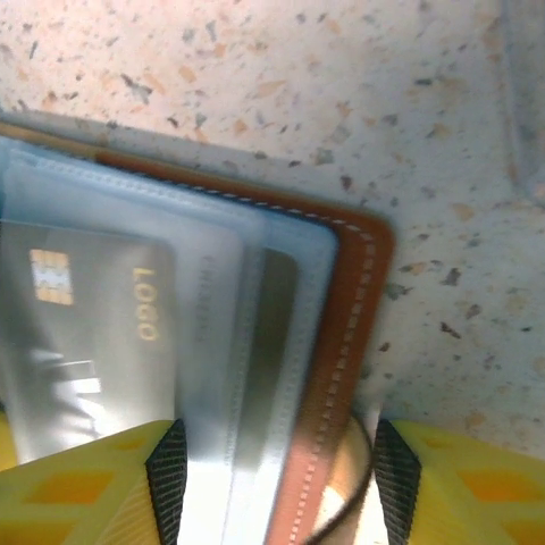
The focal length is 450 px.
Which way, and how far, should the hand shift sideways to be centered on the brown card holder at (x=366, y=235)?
From here, 0.6 in to the right.
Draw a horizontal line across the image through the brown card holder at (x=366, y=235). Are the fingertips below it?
Yes.
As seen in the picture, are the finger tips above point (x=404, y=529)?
Yes.
